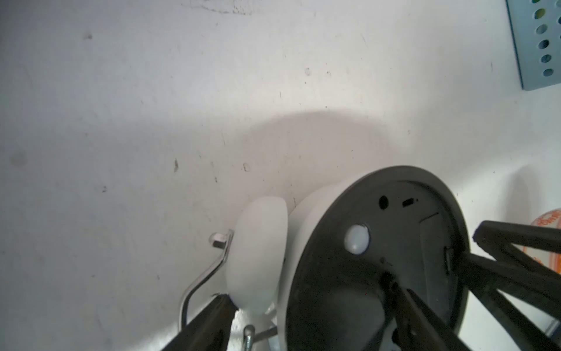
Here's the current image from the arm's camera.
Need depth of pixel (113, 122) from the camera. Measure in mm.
Its depth is about 93 mm.
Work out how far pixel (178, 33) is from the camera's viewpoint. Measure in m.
Roughly 0.104 m from the viewpoint.
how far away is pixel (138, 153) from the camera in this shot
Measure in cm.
Around 9.7 cm.
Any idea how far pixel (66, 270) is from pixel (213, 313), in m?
approx 0.073 m
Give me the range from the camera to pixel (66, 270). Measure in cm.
8.8 cm or so.
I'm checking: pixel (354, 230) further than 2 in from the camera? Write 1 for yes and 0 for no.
1
